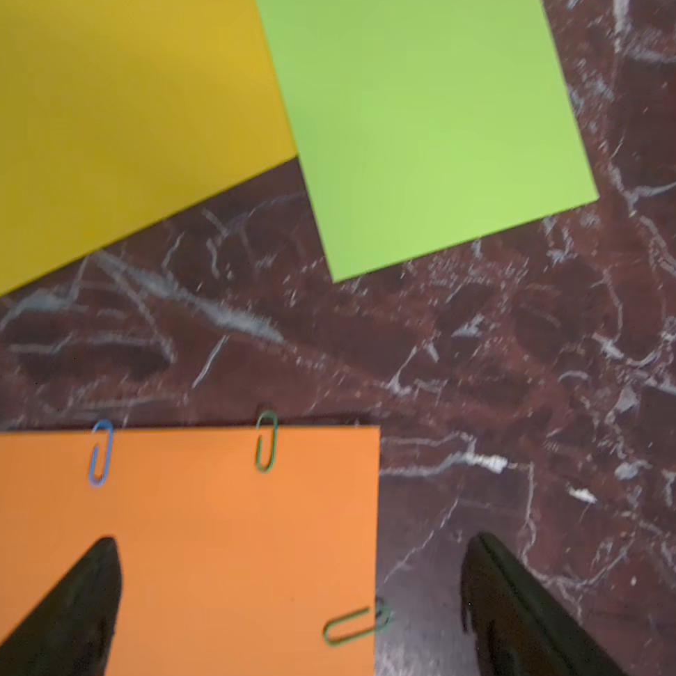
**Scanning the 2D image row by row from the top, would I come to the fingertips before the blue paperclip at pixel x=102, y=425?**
No.

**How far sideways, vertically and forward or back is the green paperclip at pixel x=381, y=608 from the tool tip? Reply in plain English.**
I can touch the green paperclip at pixel x=381, y=608 with my fingertips by moving 3.6 centimeters to the right, 10.9 centimeters down and 5.4 centimeters forward.

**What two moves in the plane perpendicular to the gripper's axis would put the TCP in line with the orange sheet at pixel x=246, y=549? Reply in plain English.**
To center the orange sheet at pixel x=246, y=549 on the tool axis, the gripper moves 1.8 centimeters to the left and 7.7 centimeters down.

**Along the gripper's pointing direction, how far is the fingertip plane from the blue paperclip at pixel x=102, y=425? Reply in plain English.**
The forward distance from the fingertips along the approach axis to the blue paperclip at pixel x=102, y=425 is 6.9 centimeters.

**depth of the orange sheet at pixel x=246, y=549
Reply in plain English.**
Measured from the camera, the orange sheet at pixel x=246, y=549 is 17.9 centimeters away.

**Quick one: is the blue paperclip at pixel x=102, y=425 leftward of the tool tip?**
Yes

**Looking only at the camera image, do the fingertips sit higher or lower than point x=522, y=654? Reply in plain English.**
In the camera image, the fingertips appear higher than point x=522, y=654.

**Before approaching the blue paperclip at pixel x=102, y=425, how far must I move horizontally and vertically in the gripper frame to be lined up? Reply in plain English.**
The sideways and vertical offset from the gripper's axis to the blue paperclip at pixel x=102, y=425 is 7.0 centimeters to the left and 3.1 centimeters down.

